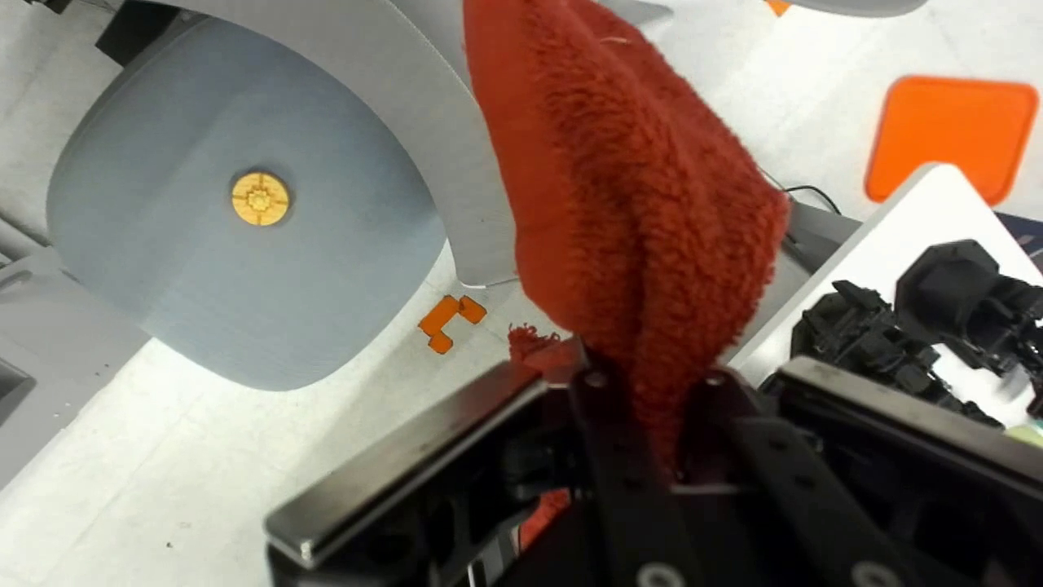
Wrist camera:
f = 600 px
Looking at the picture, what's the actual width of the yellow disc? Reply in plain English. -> Looks like 7.3 cm.
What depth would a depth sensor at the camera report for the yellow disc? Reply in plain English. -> The depth is 79.6 cm.
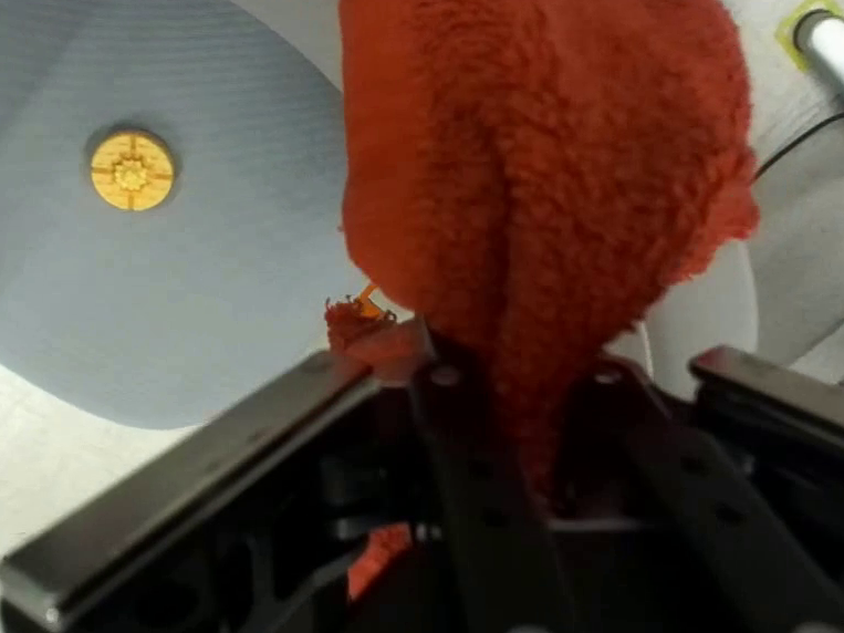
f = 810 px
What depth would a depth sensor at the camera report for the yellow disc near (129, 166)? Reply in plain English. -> The depth is 70.8 cm.
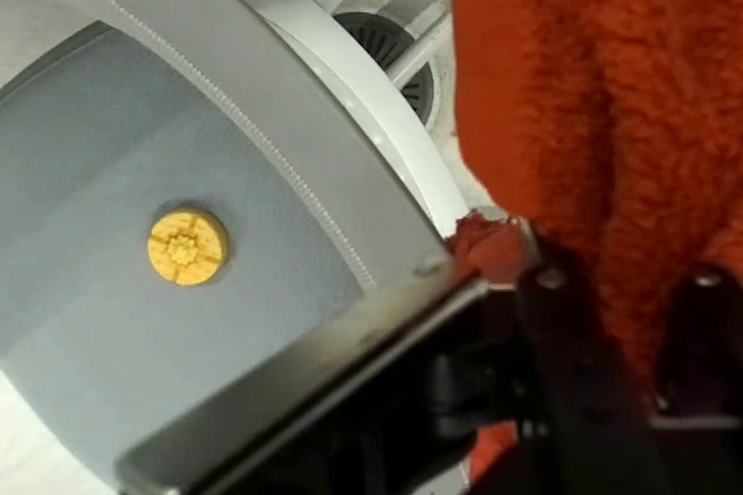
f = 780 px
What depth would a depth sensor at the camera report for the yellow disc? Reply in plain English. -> The depth is 72.5 cm.
